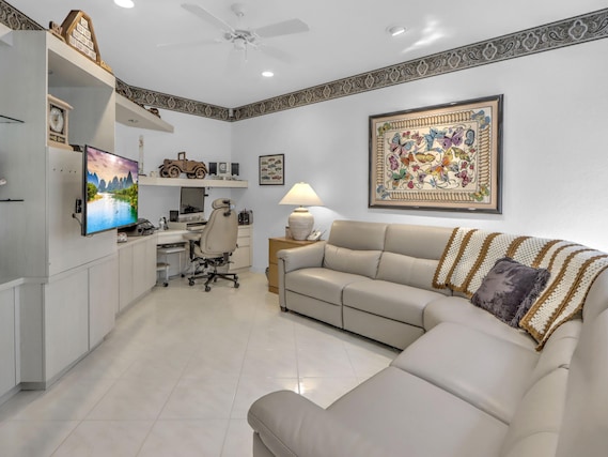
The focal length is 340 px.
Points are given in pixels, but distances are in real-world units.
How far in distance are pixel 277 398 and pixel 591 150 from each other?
9.53ft

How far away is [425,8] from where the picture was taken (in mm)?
2488

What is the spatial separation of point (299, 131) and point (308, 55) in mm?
1277

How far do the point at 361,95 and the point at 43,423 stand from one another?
388cm

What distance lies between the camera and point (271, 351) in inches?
105

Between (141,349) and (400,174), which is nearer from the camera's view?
(141,349)

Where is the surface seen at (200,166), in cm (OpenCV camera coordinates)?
(-152, -91, 494)

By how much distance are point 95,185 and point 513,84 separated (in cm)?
334

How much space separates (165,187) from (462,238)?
386 cm

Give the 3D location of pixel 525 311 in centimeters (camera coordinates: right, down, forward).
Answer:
(134, 51, 208)

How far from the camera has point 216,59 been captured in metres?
3.42

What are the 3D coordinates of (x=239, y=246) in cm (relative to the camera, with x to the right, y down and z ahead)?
(-97, 27, 510)

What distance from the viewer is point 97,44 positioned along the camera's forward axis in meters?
2.77

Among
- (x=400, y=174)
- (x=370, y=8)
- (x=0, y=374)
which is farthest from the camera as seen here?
(x=400, y=174)

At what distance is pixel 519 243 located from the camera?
2.57m

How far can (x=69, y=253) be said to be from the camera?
2.25m

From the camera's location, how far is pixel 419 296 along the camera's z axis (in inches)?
105

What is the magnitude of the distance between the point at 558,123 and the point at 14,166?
12.5ft

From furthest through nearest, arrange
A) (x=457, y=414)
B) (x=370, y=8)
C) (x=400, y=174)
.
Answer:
(x=400, y=174), (x=370, y=8), (x=457, y=414)

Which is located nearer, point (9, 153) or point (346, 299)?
point (9, 153)

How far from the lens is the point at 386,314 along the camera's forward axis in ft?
8.84

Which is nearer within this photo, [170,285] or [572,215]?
[572,215]

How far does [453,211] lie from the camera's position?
3277 millimetres
